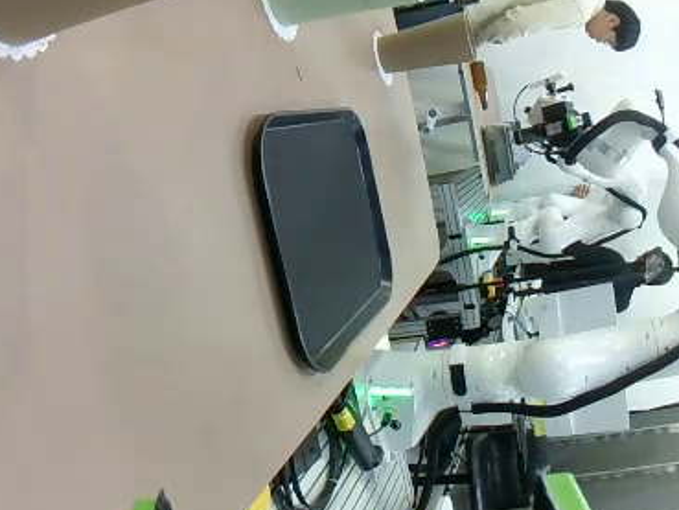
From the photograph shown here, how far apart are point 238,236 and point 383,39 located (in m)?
0.643

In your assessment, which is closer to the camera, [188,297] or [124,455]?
[124,455]

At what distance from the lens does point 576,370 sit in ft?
3.496

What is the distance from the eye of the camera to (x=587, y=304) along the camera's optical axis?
8.711ft

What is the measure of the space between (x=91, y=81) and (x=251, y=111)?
0.231 meters

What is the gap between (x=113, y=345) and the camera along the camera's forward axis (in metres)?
0.393

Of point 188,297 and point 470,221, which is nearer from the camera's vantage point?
point 188,297

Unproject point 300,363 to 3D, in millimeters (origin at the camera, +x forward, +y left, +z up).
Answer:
(642, 38, -105)

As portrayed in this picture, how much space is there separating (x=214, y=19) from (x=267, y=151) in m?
0.134

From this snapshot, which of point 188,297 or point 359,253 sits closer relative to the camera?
point 188,297

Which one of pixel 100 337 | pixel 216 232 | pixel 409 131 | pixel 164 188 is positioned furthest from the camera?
pixel 409 131

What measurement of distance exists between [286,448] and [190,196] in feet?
0.799

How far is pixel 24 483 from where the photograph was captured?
30.6 cm

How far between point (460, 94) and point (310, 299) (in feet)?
6.667

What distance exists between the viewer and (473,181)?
272.3 cm

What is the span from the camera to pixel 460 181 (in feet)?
9.066

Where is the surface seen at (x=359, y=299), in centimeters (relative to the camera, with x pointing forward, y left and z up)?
(80.7, -2.4, -5.3)

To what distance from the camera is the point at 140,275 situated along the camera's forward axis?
0.431 m

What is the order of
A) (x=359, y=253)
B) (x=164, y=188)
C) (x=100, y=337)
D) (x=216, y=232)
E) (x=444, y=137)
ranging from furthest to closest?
(x=444, y=137)
(x=359, y=253)
(x=216, y=232)
(x=164, y=188)
(x=100, y=337)

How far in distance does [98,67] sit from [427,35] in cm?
75.8

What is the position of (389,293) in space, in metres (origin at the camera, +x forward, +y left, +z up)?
(0.895, -0.067, -0.052)

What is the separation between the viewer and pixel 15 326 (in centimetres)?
32.0

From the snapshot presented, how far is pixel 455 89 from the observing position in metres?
2.583
